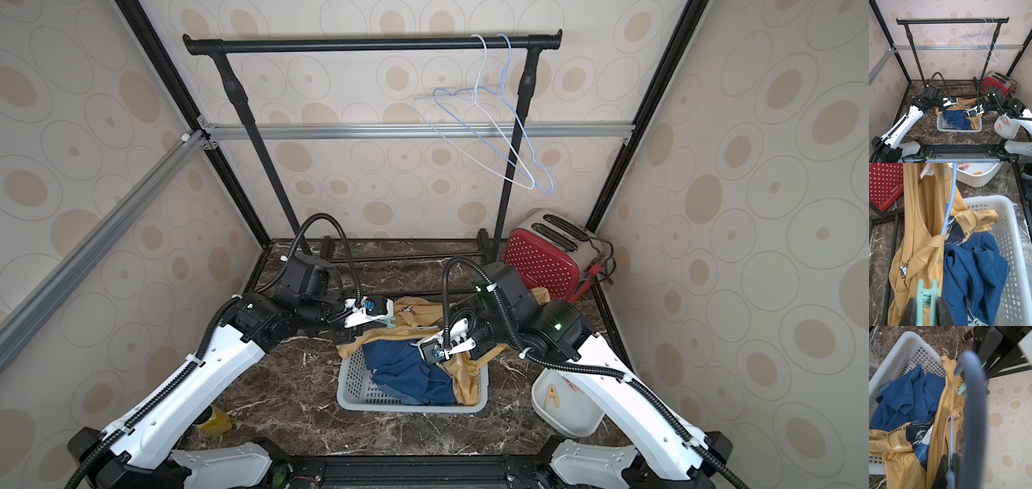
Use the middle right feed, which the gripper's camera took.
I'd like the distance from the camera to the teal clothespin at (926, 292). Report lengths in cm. ~10.1 cm
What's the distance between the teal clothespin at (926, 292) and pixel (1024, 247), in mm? ~344 mm
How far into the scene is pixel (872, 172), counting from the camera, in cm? ~36.5 cm
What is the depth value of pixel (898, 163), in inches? ~16.5 in
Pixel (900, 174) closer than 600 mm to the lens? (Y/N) Y
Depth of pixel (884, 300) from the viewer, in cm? ~33.4 cm
